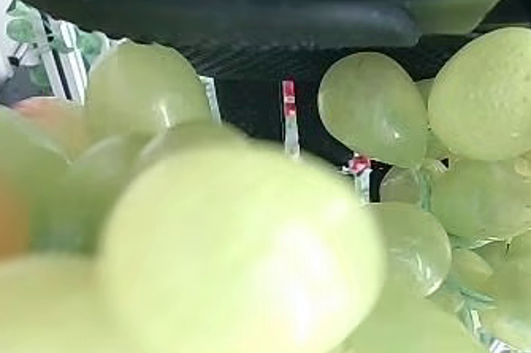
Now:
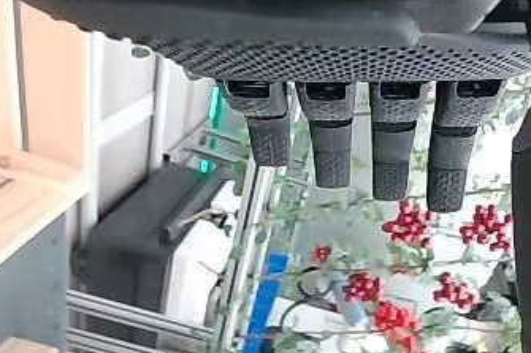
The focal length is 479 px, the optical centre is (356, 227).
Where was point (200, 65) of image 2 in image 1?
on the gripper
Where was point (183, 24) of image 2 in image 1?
on the gripper
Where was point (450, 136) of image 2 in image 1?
moved
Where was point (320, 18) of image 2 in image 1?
on the gripper
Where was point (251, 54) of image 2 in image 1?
on the gripper
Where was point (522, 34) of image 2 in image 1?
on the gripper
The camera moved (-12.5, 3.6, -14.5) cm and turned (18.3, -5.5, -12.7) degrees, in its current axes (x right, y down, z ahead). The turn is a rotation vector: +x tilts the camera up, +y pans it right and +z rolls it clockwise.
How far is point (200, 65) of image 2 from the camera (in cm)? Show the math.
In image 1: it moves with the camera, so can't triangulate
Estimated depth ≈ 9.3 cm
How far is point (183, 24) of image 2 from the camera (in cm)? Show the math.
In image 1: it moves with the camera, so can't triangulate
Estimated depth ≈ 6.3 cm
